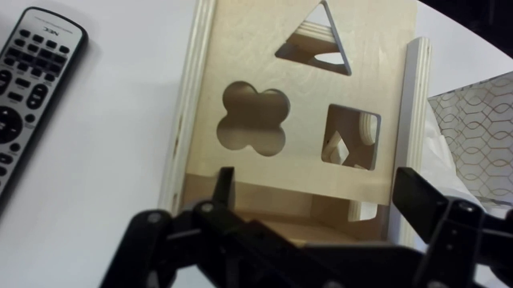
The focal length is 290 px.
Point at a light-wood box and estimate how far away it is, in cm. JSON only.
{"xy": [275, 181], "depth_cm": 16.2}
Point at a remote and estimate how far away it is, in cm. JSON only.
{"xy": [43, 49], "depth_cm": 24.1}
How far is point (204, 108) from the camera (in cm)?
15.4
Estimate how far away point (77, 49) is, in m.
0.248
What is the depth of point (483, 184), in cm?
26.1
